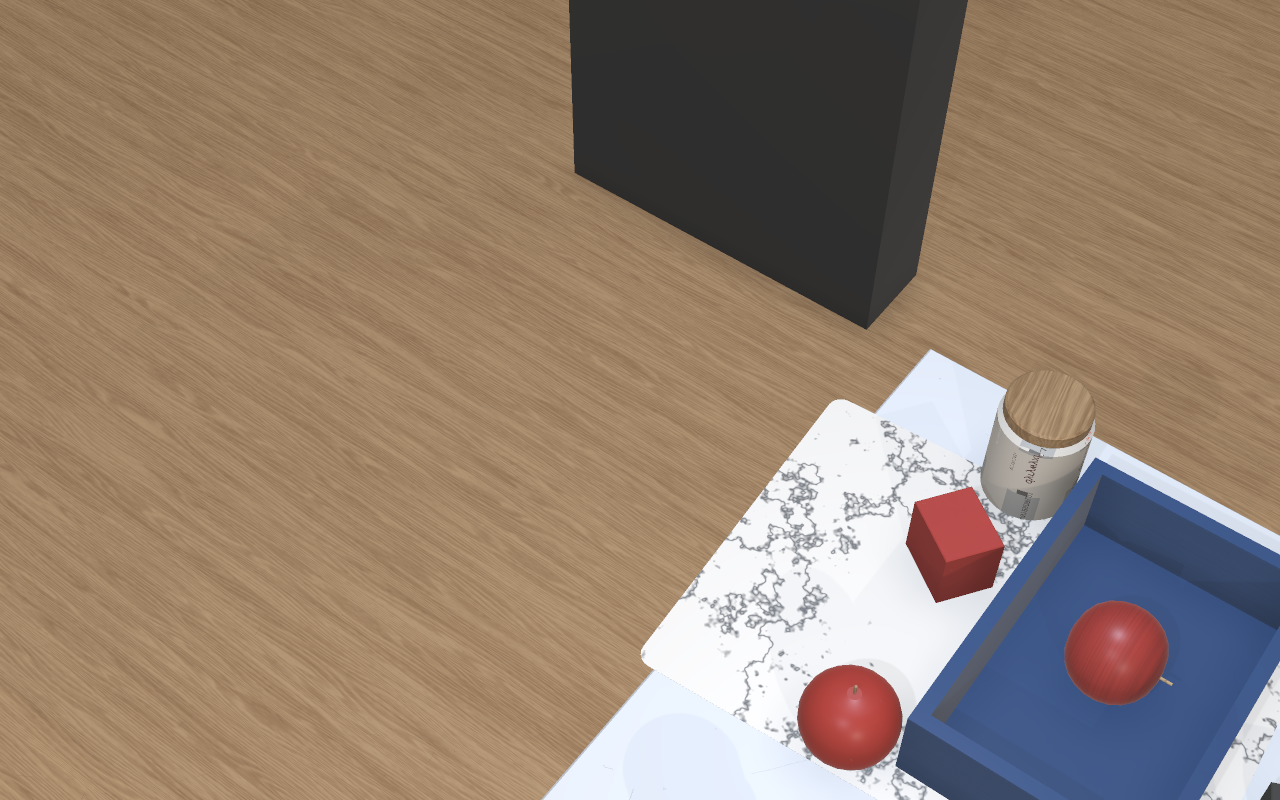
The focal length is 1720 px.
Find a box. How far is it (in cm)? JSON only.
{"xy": [954, 544], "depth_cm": 137.5}
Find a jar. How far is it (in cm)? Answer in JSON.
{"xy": [1038, 444], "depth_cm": 138.6}
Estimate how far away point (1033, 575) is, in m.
1.355
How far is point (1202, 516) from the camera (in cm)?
137.8
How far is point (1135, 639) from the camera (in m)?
1.297
